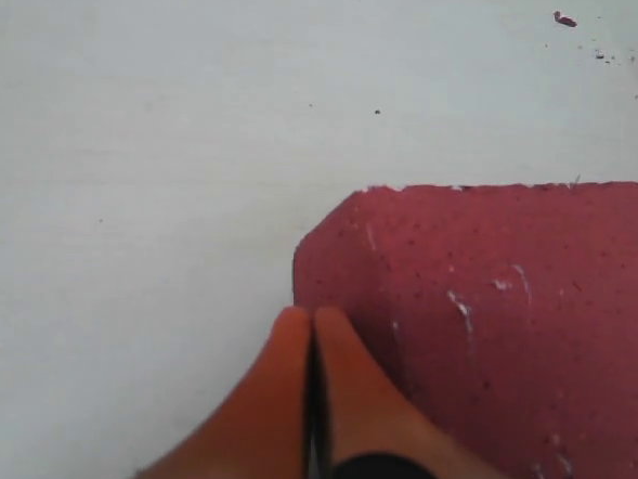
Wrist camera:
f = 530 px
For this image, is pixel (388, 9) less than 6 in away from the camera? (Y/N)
N

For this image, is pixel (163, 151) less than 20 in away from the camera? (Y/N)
Y

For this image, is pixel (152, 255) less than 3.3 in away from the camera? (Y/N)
N

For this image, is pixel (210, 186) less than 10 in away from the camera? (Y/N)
Y

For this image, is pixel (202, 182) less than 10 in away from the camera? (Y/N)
Y

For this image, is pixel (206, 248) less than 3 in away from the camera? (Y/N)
N

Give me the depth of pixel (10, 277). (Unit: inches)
6

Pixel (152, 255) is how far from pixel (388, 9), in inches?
7

